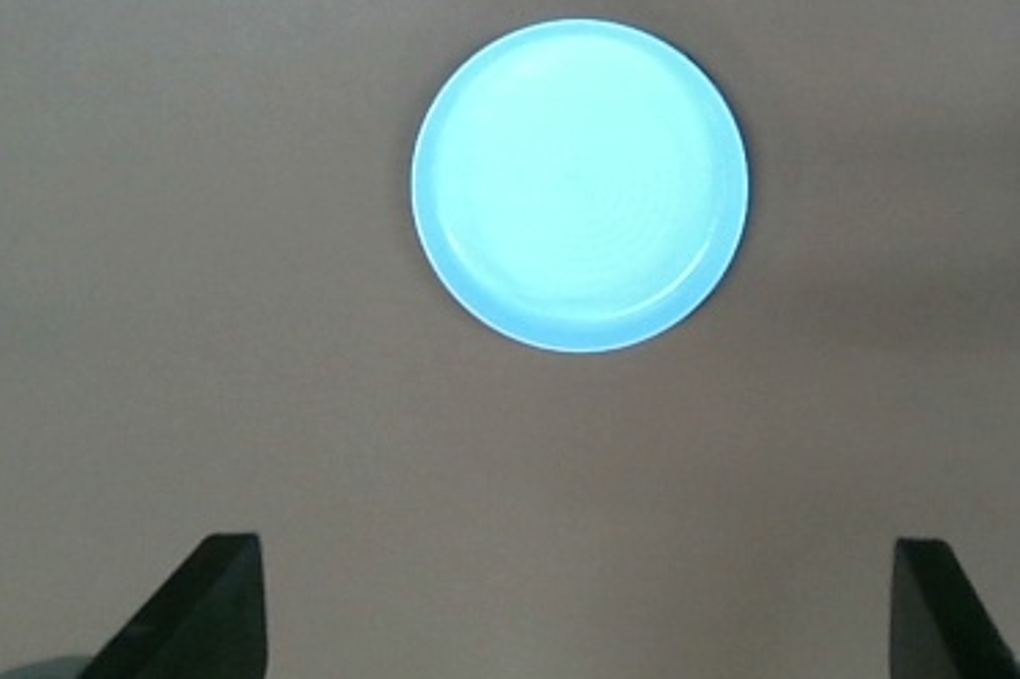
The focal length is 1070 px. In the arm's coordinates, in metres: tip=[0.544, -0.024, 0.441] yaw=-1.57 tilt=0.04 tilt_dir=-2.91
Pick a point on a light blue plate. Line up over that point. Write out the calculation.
Light blue plate: pixel (584, 182)
Where the gripper would land: (619, 210)
Offset right in the image: about -0.020 m
Offset up in the image: about 0.016 m
Image right, in the arm's axes = (cos(yaw), sin(yaw)) = (cos(-1.57), sin(-1.57)) = (0.001, -1.000)
Image up, in the arm's axes = (-sin(yaw), cos(yaw)) = (1.000, 0.001)
Move = offset right * image right + offset up * image up = -0.020 * (0.001, -1.000) + 0.016 * (1.000, 0.001) = (0.016, 0.020) m
New position = tip + move = (0.544, -0.024) + (0.016, 0.020) = (0.560, -0.004) m
Length of the move = sqrt(0.016^2 + 0.020^2) = 0.026 m
Lined up before moving (within 0.02 m)? 0.026 >= 0.02, so no
